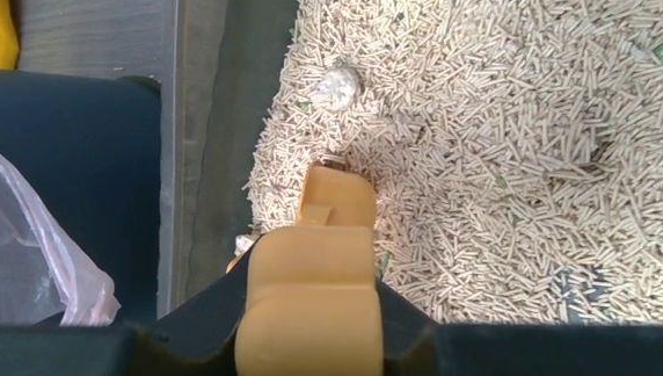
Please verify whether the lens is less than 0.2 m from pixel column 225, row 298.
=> yes
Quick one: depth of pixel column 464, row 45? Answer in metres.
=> 0.216 m or so.
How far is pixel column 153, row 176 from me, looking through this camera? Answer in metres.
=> Looks like 0.325 m.
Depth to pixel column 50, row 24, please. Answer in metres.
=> About 0.482 m.
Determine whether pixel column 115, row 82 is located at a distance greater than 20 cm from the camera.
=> yes
